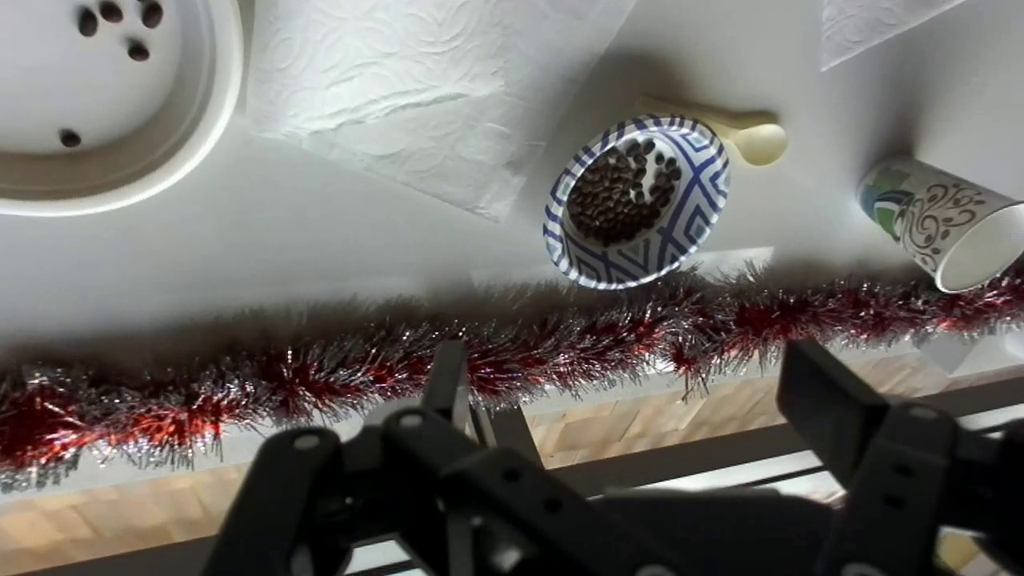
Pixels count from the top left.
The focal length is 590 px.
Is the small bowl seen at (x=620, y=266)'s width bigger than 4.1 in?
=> yep
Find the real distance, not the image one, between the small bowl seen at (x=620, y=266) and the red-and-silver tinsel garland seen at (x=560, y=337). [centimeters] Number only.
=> 8.8
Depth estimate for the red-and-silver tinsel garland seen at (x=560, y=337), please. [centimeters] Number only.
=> 52.3
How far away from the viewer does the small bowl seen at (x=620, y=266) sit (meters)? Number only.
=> 0.480
